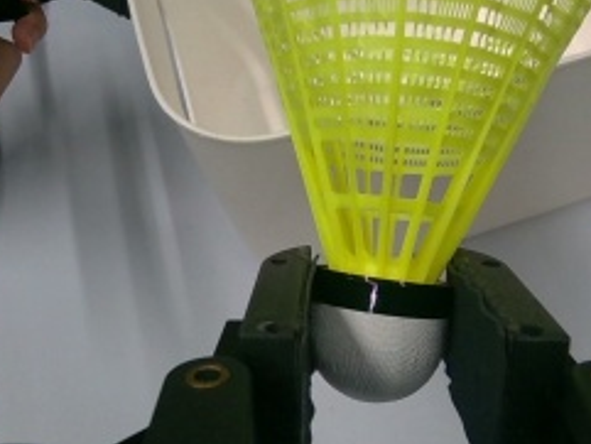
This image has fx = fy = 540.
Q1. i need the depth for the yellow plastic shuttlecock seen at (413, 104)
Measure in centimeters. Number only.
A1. 7.1

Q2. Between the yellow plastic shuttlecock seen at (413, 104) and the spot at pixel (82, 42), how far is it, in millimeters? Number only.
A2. 389

